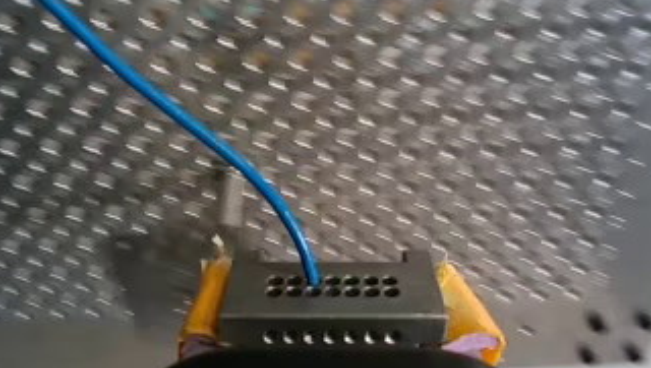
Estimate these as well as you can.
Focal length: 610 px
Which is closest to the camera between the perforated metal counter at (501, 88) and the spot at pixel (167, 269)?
the perforated metal counter at (501, 88)

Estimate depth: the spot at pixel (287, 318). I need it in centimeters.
10.8 cm

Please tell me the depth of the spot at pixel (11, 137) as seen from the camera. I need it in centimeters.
28.9 cm

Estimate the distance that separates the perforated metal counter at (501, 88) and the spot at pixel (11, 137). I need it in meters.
0.230 m

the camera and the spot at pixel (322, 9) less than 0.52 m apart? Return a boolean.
true

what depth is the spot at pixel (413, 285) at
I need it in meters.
0.115 m

